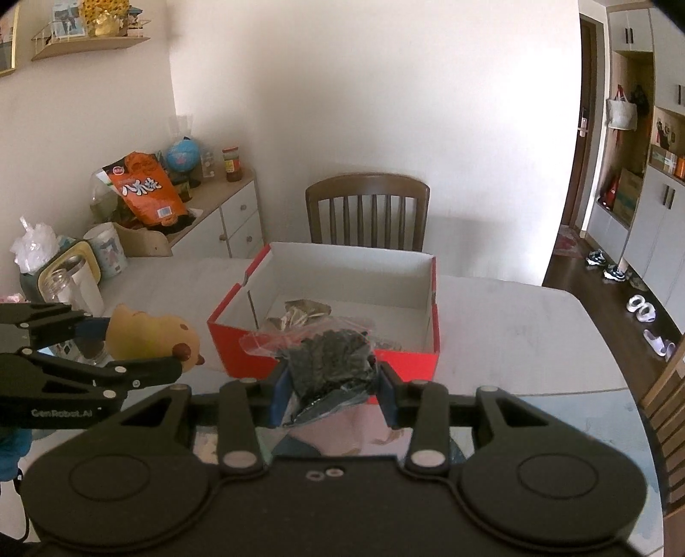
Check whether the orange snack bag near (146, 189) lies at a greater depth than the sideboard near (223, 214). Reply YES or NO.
NO.
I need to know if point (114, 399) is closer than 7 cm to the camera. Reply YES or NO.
NO.
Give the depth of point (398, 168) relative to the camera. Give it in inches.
44.1 in.
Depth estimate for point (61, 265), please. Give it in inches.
19.3 in.
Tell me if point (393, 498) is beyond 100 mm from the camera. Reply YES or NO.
NO.
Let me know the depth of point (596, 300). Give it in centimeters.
170.3 cm.
